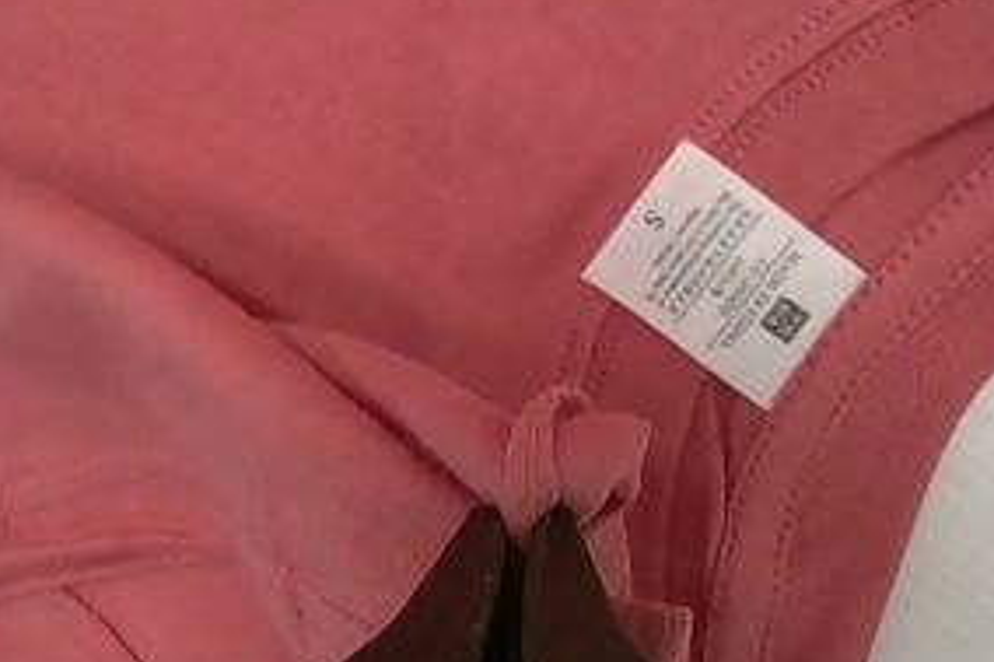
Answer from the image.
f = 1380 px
For the longest reach from an image edge to the pinkish-red t-shirt at (92, 5), should the arm enter from the right or left edge? Answer in JSON.
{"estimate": "right"}
Which side of the frame should the arm head for if it wants to avoid the pinkish-red t-shirt at (92, 5): left or right? Answer in JSON.
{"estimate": "right"}
